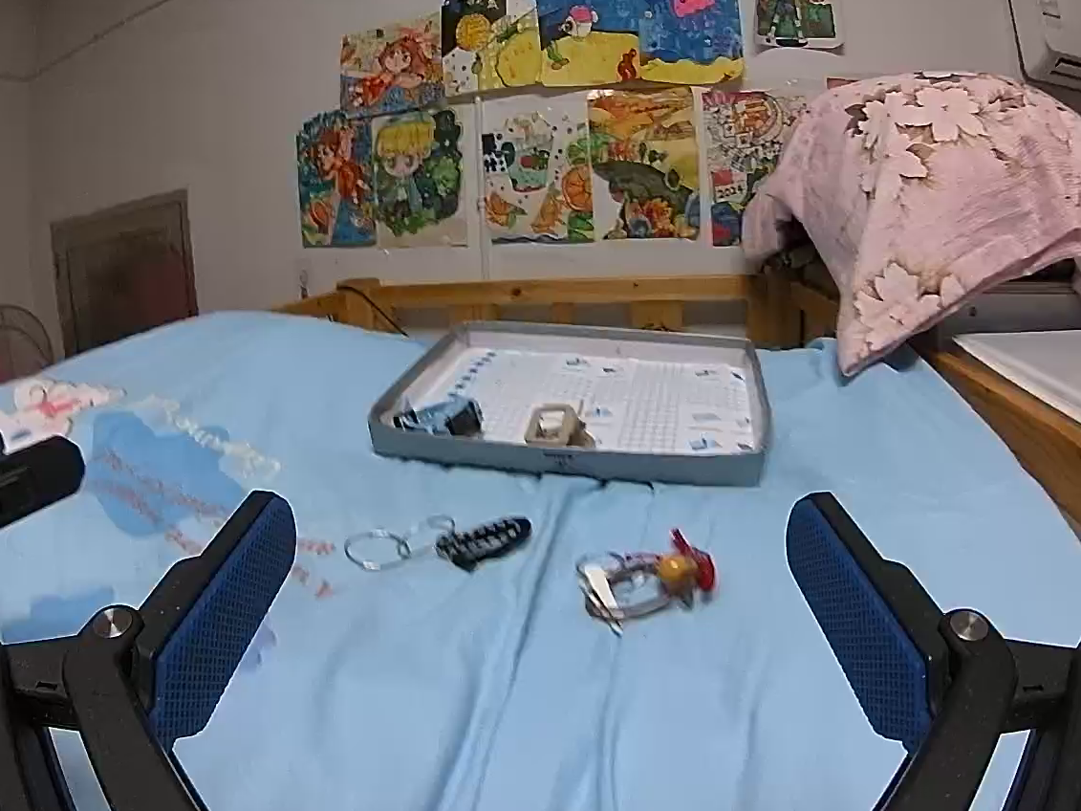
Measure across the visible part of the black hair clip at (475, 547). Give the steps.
Real span ≈ 6.1 cm
Opposite edges: (440, 555), (531, 535)
Span in the image = √((531 − 440)² + (555 − 535)²) = 93 px
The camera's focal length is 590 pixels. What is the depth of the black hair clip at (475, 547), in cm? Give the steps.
Distance from the camera = focal length × real span ÷ span in the image = 590 × 6.1 ÷ 93 = 38.7 cm
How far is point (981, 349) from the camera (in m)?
0.471
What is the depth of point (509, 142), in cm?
138.7
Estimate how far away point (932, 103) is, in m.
0.563
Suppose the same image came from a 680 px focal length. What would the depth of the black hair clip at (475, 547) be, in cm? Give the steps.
Distance from the camera = focal length × real span ÷ span in the image = 680 × 6.1 ÷ 93 = 44.6 cm
